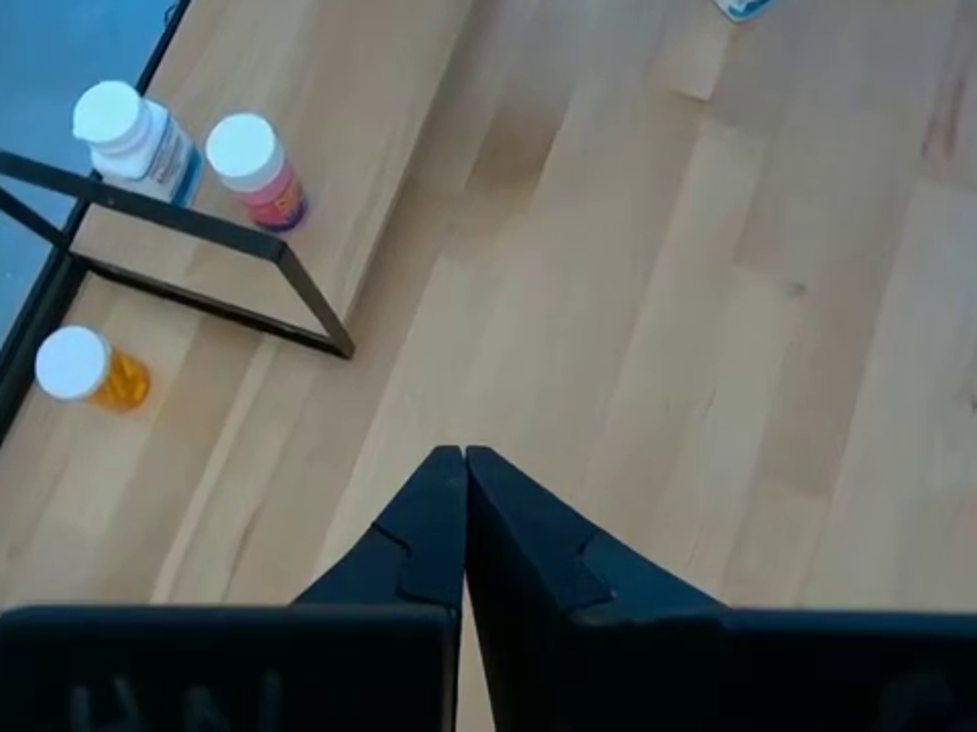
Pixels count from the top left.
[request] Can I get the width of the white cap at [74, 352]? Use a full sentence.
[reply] In reality, the white cap at [74, 352] is 0.046 meters wide.
